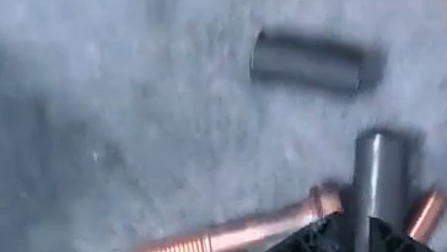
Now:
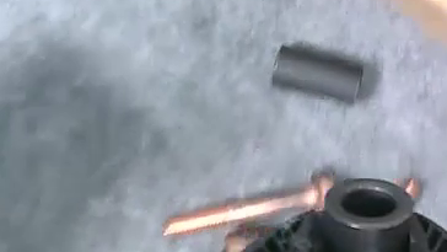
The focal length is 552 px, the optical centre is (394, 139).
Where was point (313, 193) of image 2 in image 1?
[311, 214]
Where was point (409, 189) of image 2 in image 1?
[431, 202]
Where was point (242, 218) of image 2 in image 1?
[223, 247]
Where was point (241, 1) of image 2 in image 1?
out of view
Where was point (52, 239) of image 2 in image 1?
out of view
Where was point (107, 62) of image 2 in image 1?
[43, 62]
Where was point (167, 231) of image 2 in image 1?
out of view
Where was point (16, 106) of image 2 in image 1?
out of view
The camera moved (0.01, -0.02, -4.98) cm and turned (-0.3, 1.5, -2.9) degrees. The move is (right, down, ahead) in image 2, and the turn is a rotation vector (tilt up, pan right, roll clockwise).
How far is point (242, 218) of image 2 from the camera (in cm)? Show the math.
Match in image 1: (223, 247)
Lens distortion: small
Corrected for the turn = (223, 247) rotated by (0.3, -1.5, 2.9) degrees = (202, 236)
Parallax in x = 202 - 242 = -40 px
Pixels from centre = 202 - 394 = -192 px
Depth = (focal length · move right - pixels from centre · move ahead) / parallax = (552 · 0.01 - (-192) · (-4.98)) / (-40) = (5.52 - 956.16) / (-40) = -950.64 / (-40) = 23.8 cm
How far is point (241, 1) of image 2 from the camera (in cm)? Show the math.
Match in image 1: out of view, so can't triangulate
Estimated depth ≈ 22.8 cm
